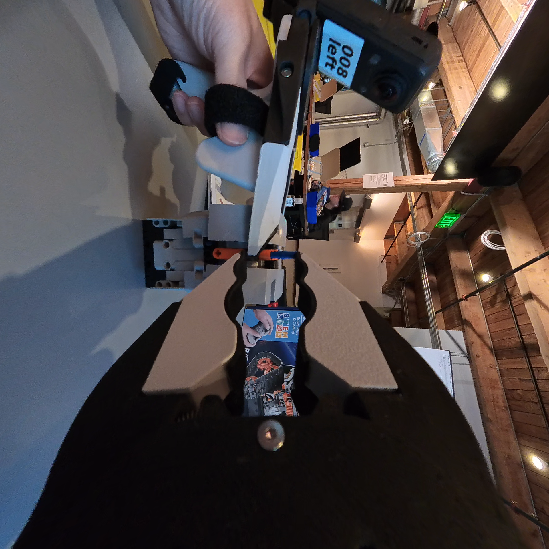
<question>Give me the range from the camera to the point at (213, 209). Use cm.</question>
<answer>15.0 cm.</answer>
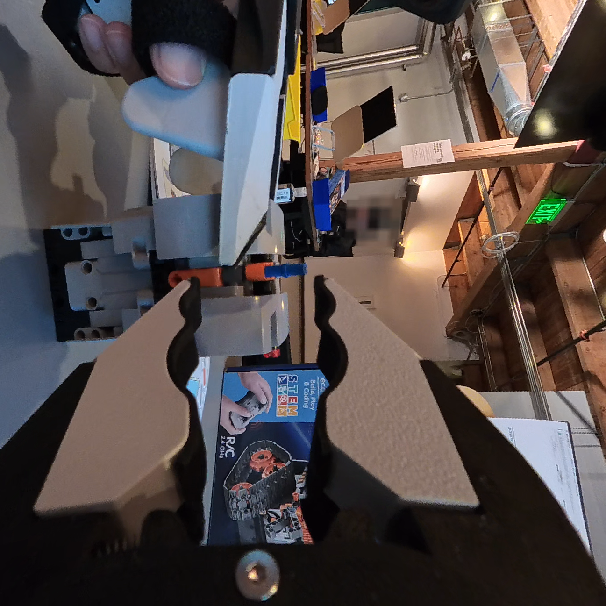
<question>Give me the range from the camera to the point at (504, 78). Use cm.</question>
<answer>430.4 cm.</answer>
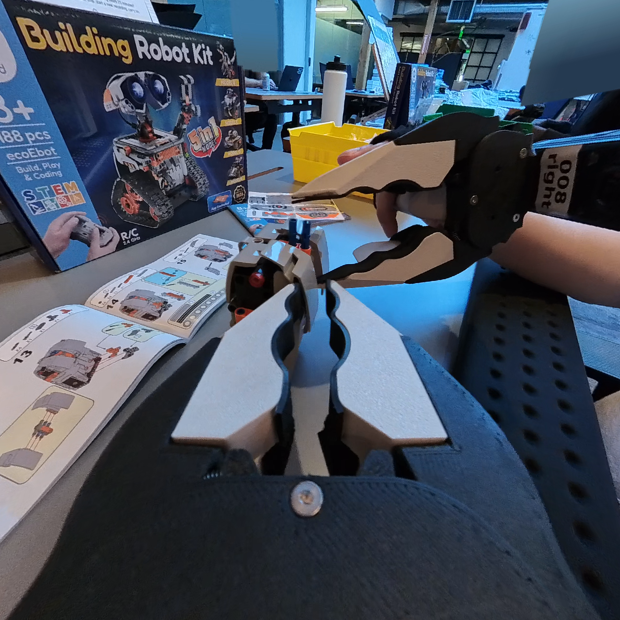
<question>Give me the range from the camera to the point at (501, 187). Use cm.</question>
<answer>17.5 cm.</answer>
